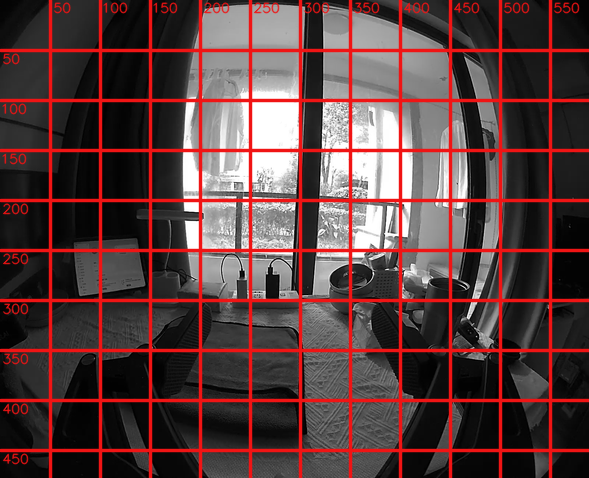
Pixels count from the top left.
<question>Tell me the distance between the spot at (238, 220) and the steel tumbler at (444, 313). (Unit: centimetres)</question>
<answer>About 70.9 cm apart.</answer>
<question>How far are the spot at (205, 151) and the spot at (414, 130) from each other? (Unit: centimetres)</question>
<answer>Straight line: 101.3 cm.</answer>
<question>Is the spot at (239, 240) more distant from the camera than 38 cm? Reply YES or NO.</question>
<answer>YES</answer>
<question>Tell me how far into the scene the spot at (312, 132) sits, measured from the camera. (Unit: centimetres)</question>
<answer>The depth is 72.9 cm.</answer>
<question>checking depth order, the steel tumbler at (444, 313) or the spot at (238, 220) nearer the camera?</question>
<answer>Should be the steel tumbler at (444, 313).</answer>
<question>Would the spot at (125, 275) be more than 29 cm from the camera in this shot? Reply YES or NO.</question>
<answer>YES</answer>
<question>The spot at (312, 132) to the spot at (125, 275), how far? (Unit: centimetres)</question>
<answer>About 77.6 cm apart.</answer>
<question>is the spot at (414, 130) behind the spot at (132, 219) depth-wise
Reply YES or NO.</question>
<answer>YES</answer>
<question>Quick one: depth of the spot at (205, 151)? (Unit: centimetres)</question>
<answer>I'd say 74.5 cm.</answer>
